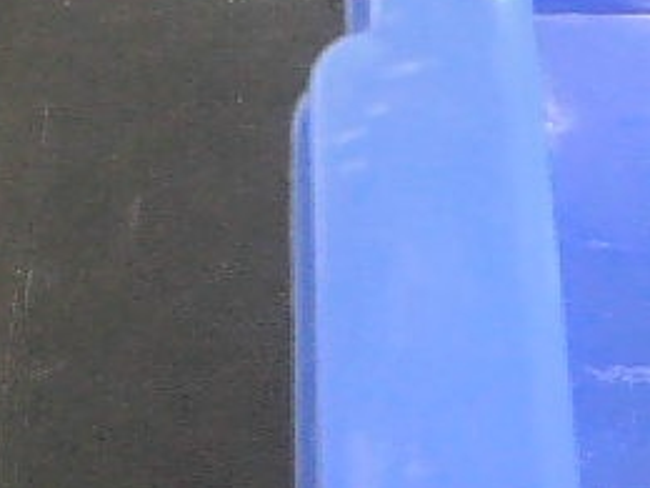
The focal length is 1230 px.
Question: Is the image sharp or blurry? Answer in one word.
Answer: Blurry

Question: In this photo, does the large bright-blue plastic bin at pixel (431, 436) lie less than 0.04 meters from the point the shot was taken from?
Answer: no

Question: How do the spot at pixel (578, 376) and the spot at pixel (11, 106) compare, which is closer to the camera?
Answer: the spot at pixel (578, 376)

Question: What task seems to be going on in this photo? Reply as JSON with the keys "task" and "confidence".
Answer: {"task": "unclear; the camera is held close over the edge of a plastic container, perhaps to pick something up or put something in it", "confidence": "low"}

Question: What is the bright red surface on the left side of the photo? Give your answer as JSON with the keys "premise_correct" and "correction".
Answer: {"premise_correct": false, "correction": "The surface on the left is dark grey, not bright red."}

